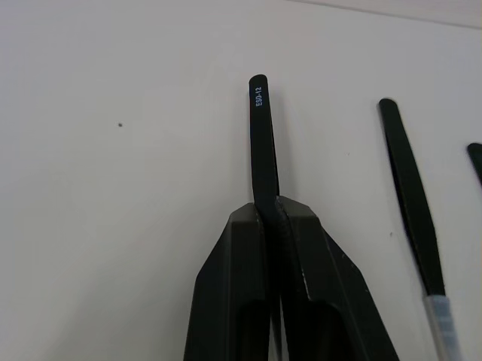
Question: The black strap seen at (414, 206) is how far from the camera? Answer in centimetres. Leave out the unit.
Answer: 10.7

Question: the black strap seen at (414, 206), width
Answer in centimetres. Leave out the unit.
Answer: 1.0

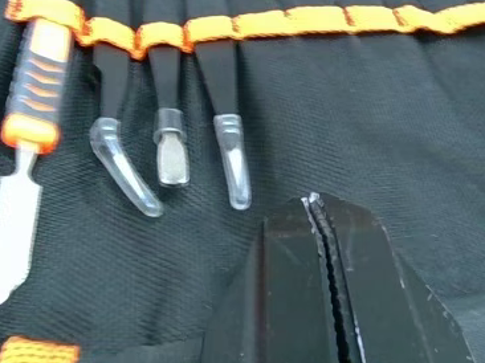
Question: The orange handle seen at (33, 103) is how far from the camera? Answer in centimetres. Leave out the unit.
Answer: 11.2

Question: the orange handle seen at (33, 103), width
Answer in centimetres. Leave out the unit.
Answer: 1.0

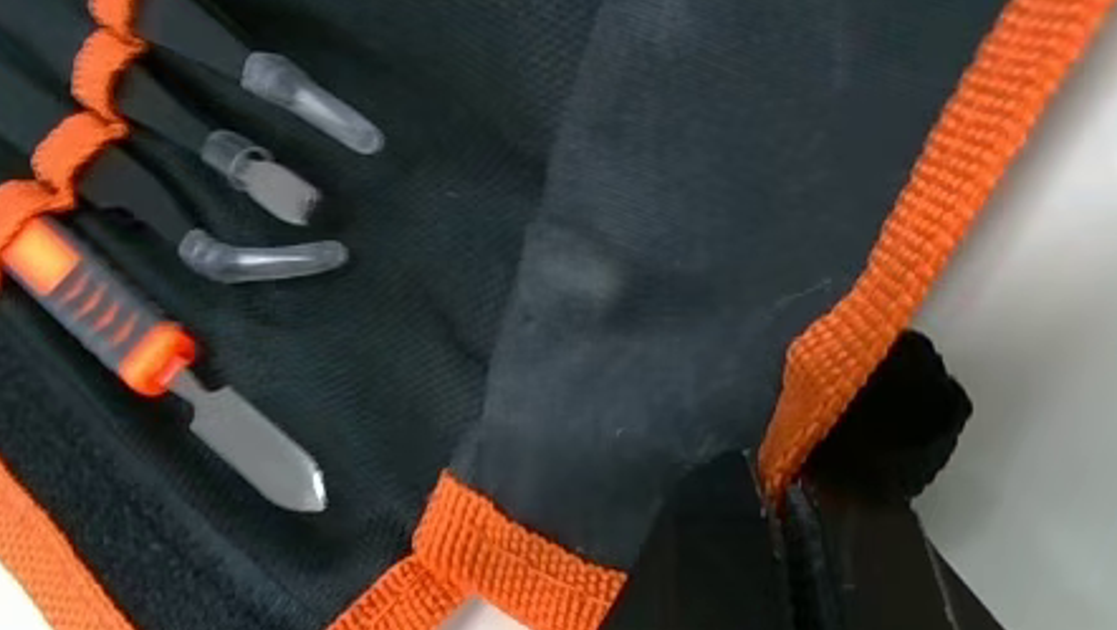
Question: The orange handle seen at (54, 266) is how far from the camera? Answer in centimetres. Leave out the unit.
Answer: 14.5

